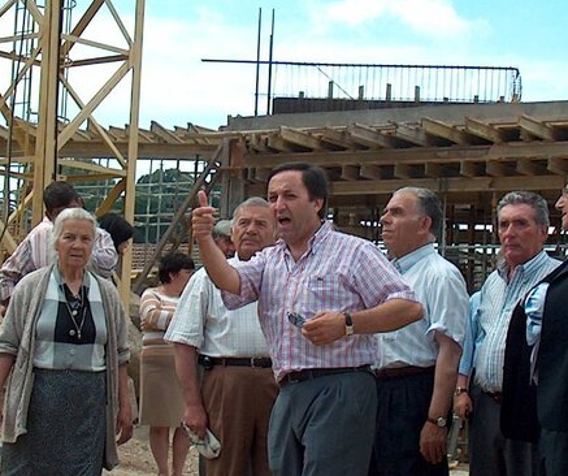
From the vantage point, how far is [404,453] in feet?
20.8

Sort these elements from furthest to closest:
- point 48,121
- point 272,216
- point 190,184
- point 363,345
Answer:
point 190,184, point 48,121, point 272,216, point 363,345

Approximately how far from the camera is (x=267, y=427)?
6.64 metres

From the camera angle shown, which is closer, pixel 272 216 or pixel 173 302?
pixel 272 216

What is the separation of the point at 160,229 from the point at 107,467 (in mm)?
18578

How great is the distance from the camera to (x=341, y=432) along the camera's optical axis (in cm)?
538

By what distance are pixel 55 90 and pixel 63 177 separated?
200 cm

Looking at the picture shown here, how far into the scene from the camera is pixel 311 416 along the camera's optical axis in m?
5.44

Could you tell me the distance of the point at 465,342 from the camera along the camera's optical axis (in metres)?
6.34

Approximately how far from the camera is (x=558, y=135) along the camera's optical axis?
17.3m

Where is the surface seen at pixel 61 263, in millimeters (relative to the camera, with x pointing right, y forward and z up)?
(-1011, 6410, -116)

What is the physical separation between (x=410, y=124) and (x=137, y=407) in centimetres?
831

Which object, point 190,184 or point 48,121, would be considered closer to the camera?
point 48,121

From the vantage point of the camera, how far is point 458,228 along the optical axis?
76.1ft

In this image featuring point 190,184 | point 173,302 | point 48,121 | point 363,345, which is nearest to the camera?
point 363,345

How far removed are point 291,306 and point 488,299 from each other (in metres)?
1.20

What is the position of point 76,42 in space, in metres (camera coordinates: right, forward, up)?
(-2.57, 17.39, 2.42)

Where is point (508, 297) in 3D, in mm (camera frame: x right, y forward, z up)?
(958, 6206, -253)

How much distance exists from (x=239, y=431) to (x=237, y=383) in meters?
0.22

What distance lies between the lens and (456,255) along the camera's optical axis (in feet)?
64.5

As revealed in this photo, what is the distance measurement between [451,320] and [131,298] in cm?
1128

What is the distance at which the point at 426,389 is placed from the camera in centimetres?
642
